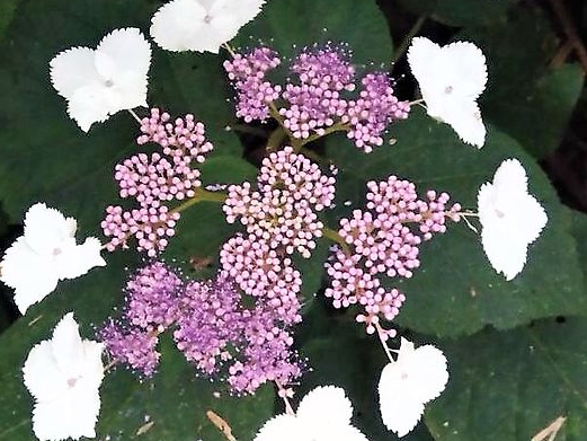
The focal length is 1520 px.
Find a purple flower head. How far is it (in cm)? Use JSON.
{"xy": [202, 328], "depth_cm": 32.6}
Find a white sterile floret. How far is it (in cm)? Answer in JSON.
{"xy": [64, 384], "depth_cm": 33.0}
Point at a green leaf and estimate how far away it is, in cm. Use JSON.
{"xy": [21, 102], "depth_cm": 34.5}
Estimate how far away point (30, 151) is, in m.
0.34
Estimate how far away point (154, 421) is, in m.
0.34
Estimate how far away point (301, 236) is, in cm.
32.6
